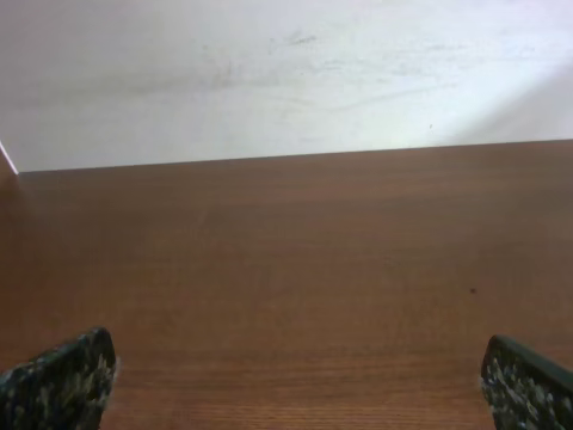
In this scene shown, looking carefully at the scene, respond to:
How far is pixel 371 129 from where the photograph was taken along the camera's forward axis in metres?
0.592

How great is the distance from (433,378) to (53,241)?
0.448m

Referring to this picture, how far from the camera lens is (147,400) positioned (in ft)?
0.909

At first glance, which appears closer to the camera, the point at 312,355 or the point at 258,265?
the point at 312,355

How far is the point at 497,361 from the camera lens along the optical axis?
8.8 centimetres

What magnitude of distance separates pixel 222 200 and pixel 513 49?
44.6 cm

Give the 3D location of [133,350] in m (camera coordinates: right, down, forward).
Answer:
(-0.123, 0.109, 0.318)

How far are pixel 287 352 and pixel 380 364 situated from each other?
7.0cm

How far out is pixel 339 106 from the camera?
580mm

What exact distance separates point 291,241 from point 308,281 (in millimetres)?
69

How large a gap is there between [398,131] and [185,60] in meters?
0.333

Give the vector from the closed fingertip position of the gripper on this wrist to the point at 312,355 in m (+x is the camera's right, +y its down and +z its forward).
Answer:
(0.016, 0.072, 0.197)

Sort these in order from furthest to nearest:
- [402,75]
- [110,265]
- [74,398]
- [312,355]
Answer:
[402,75]
[110,265]
[312,355]
[74,398]

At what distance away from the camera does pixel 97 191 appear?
0.592 metres

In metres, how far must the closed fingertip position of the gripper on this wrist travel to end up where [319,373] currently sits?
0.200

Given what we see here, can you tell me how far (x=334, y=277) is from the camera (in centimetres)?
36.3

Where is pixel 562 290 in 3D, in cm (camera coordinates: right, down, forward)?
(23.4, 6.4, 31.2)

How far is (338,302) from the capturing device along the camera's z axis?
0.335 meters

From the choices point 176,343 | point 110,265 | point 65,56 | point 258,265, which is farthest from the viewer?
point 65,56

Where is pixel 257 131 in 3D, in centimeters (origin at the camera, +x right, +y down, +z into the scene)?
(-4.5, -13.1, 61.6)

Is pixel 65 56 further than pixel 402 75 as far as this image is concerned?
Yes

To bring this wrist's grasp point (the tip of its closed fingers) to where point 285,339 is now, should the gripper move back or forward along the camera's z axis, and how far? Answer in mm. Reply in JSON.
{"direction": "forward", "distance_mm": 213}

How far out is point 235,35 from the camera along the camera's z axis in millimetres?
543

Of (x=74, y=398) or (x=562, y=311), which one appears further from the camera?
(x=562, y=311)

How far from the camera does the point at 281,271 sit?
38.0cm

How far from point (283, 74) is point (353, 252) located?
1.004ft

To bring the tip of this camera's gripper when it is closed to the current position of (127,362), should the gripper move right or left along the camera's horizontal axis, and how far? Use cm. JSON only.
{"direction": "left", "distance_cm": 12.9}
